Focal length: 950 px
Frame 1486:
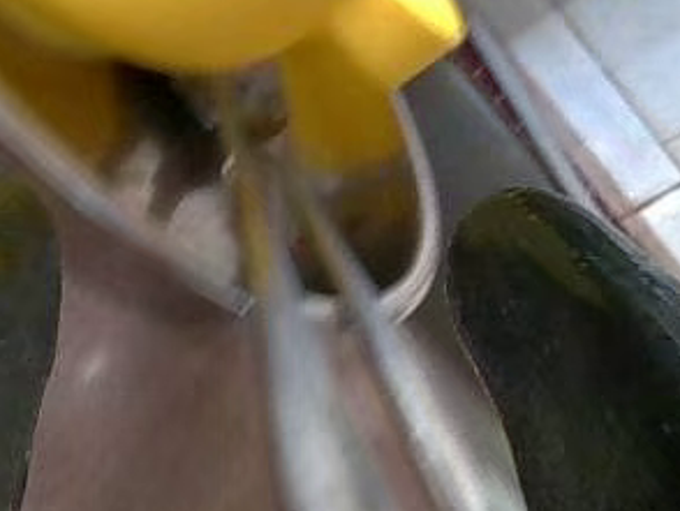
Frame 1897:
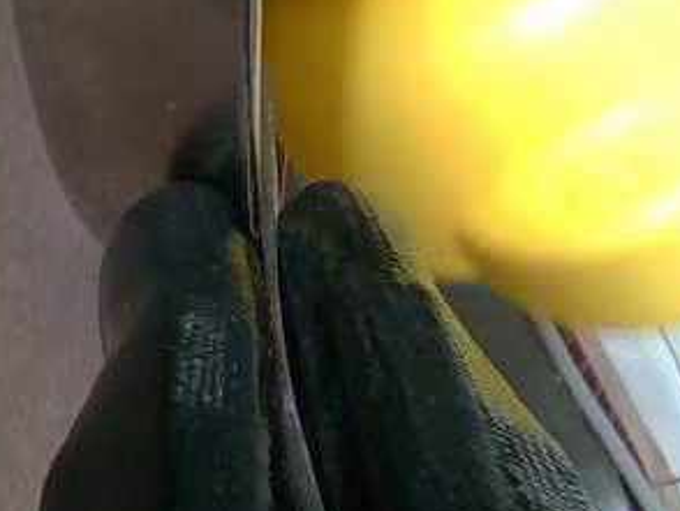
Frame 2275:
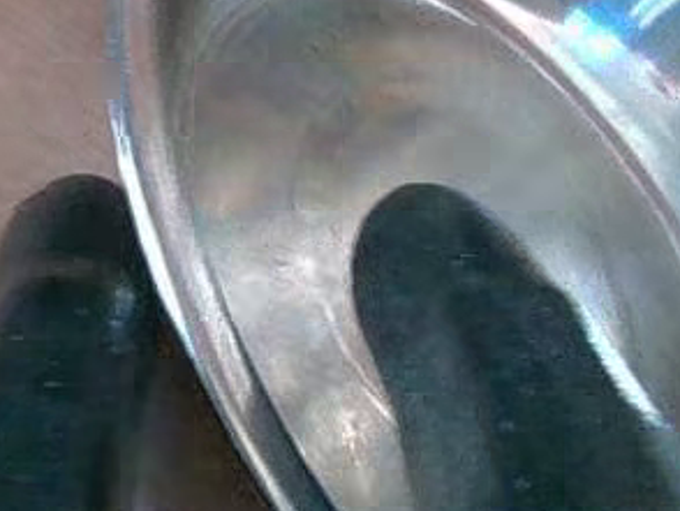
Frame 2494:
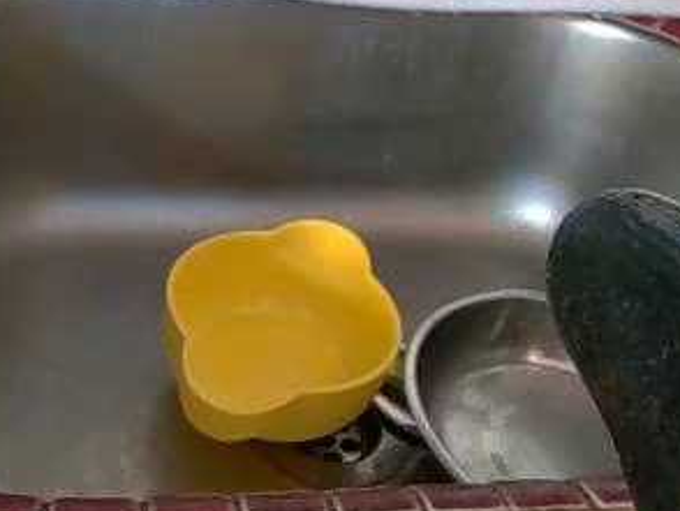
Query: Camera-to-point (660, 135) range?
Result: 0.505 meters
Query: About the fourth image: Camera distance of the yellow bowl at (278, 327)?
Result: 0.445 meters
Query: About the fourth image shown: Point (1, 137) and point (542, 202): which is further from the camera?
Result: Point (542, 202)
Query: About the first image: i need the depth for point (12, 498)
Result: 0.077 meters
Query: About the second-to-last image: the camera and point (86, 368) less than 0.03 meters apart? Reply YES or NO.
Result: NO
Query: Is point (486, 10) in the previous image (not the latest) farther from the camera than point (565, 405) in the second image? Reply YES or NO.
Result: NO
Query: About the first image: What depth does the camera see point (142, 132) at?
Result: 0.193 meters
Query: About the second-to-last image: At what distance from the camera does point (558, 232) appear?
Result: 0.187 meters
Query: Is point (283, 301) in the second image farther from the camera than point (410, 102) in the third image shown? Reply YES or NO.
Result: NO
